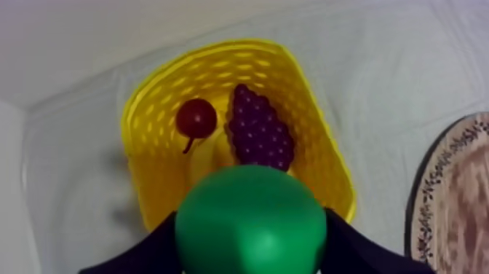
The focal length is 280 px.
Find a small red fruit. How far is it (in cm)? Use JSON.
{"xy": [197, 117], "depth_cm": 35.0}
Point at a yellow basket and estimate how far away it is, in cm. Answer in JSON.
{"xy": [145, 109], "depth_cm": 31.5}
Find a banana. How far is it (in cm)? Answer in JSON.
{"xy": [207, 157], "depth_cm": 37.1}
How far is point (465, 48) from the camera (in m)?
0.36
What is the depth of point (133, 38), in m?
0.39
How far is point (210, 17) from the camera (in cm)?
39.0
